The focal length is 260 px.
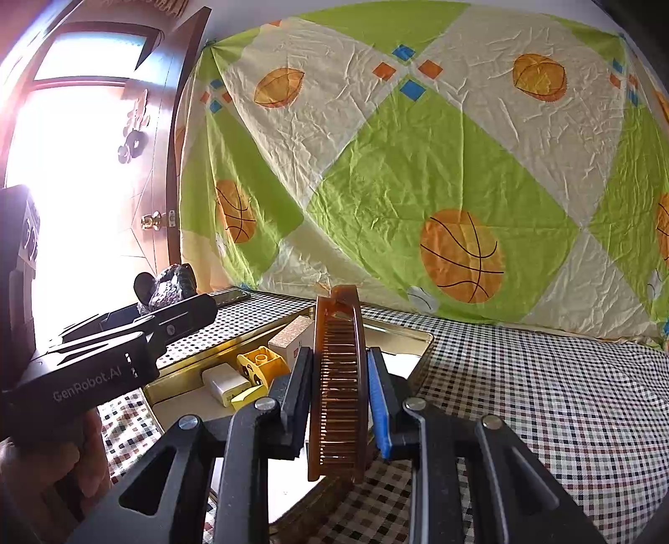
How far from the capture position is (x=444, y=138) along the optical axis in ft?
1.18

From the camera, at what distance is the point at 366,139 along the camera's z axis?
412mm

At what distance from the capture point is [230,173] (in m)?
0.56

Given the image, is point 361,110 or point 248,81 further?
point 248,81

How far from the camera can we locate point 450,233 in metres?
0.40

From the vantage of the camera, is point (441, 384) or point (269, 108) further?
point (269, 108)

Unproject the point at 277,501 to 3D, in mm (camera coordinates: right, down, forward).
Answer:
(-43, 151, 132)

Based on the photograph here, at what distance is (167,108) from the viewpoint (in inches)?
22.32

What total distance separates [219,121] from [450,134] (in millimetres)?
574

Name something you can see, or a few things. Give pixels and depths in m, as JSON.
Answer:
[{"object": "brown comb", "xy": [339, 356], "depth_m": 0.116}, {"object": "checked tablecloth", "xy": [544, 398], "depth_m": 0.218}]

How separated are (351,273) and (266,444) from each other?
1.537 ft

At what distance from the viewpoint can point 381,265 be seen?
0.48m

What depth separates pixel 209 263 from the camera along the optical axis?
27.38 inches

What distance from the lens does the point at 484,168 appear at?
0.34m

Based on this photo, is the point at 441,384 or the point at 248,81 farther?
the point at 248,81

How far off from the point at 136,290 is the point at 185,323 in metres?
0.06

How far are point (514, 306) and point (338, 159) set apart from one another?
42.2 cm

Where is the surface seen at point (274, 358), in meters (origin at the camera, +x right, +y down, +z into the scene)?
(-0.066, 0.073, 0.254)
